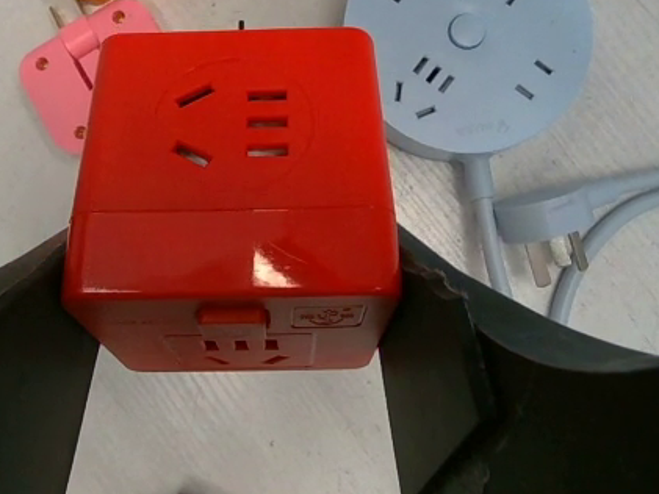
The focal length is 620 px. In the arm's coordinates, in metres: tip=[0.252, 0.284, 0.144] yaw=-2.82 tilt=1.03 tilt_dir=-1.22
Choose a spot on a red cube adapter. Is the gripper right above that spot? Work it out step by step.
Red cube adapter: at (234, 225)
Spot straight below the gripper: (242, 228)
Offset right in the picture ≈ 0.003 m
Offset up in the picture ≈ -0.001 m
Picture right, in the arm's axes = (cos(yaw), sin(yaw)) = (cos(-2.82), sin(-2.82)) = (-0.949, -0.316)
Picture up, in the arm's axes = (-sin(yaw), cos(yaw)) = (0.316, -0.949)
Move = offset right × picture right + offset up × picture up = 0.003 × (-0.949, -0.316) + (-0.001) × (0.316, -0.949) = (-0.003, 0.000) m
Goal = tip + move = (0.252, 0.284) + (-0.003, 0.000) = (0.249, 0.284) m
Distance to move = √((-0.003)² + 0.000²) = 0.003 m
Lined up (within 0.02 m)? 0.003 < 0.02, so yes
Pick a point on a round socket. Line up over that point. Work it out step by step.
Round socket: at (471, 3)
Spot straight below the gripper: (242, 228)
Offset right in the picture ≈ 0.083 m
Offset up in the picture ≈ 0.094 m
Picture right, in the arm's axes = (cos(yaw), sin(yaw)) = (cos(-2.82), sin(-2.82)) = (-0.949, -0.316)
Picture up, in the arm's axes = (-sin(yaw), cos(yaw)) = (0.316, -0.949)
Move = offset right × picture right + offset up × picture up = 0.083 × (-0.949, -0.316) + 0.094 × (0.316, -0.949) = (-0.049, -0.115) m
Goal = tip + move = (0.252, 0.284) + (-0.049, -0.115) = (0.203, 0.169) m
Distance to move = √((-0.049)² + (-0.115)²) = 0.125 m
Lined up to begin with (within 0.02 m)? 0.125 ≥ 0.02, so no
